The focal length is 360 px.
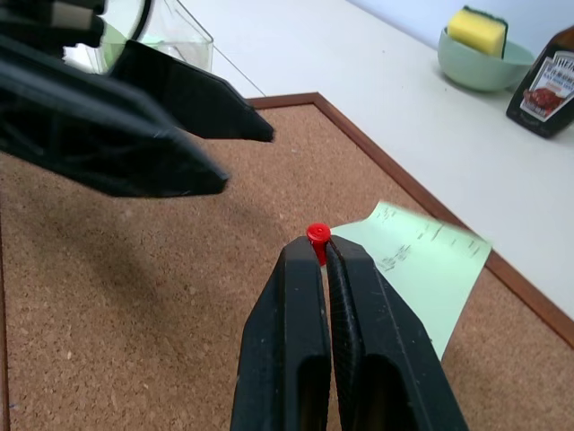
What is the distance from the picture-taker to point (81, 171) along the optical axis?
0.097 m

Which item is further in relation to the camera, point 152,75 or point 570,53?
point 570,53

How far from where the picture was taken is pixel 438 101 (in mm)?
449

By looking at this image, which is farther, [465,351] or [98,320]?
[465,351]

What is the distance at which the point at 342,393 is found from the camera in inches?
2.62

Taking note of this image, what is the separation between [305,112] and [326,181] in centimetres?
10.6

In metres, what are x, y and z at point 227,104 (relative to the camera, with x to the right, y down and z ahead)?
(-0.029, -0.060, 0.186)

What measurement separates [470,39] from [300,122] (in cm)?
30.1

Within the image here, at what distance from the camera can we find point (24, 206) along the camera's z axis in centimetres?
19.9

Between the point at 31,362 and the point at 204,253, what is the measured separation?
90 millimetres

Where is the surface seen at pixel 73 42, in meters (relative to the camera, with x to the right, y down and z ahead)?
(-0.081, -0.068, 0.135)

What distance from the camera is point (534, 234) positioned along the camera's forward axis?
0.930 ft

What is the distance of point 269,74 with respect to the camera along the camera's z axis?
41.2cm

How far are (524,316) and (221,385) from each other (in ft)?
0.599

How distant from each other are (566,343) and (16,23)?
0.298m

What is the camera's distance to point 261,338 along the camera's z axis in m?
0.063

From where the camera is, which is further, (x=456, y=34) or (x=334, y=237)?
(x=456, y=34)

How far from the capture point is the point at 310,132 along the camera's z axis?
0.316m

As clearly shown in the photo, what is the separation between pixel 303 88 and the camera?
400 mm

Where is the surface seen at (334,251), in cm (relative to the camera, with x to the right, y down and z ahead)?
(1.3, 0.9, 9.0)

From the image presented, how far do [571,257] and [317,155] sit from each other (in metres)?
0.214

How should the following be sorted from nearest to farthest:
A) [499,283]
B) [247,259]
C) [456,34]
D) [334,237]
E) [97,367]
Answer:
[334,237] → [97,367] → [247,259] → [499,283] → [456,34]

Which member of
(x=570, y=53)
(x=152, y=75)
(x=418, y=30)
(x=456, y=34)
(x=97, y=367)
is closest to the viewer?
(x=97, y=367)
